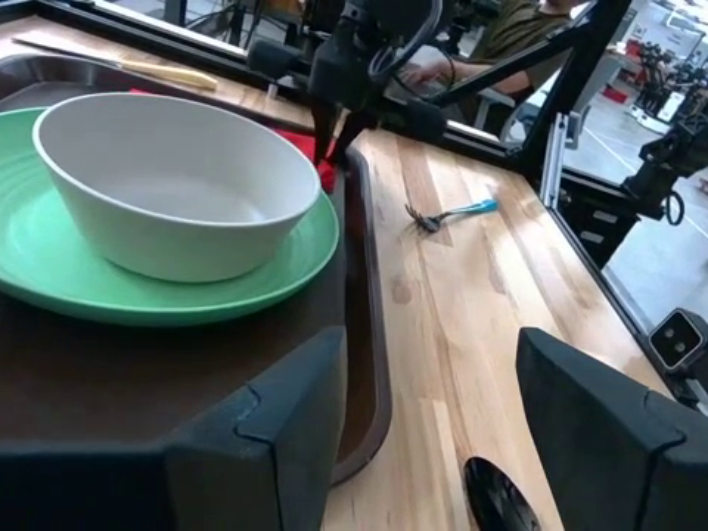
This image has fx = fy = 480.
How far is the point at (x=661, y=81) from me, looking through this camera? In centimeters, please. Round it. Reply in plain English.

From where the picture was taken, the point at (x=661, y=81) is about 441 cm away.

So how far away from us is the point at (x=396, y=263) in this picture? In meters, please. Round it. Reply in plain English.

The depth of the point at (x=396, y=263) is 0.44 m.

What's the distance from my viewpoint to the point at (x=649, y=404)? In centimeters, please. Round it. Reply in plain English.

The z-distance from the camera to the point at (x=649, y=404) is 6 cm.

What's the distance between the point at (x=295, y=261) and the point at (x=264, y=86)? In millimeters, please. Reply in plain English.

The point at (x=295, y=261) and the point at (x=264, y=86) sit about 490 mm from each other.

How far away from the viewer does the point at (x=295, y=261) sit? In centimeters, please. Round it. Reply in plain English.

The range from the camera to the point at (x=295, y=261) is 36 cm.

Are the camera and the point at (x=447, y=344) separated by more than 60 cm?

no

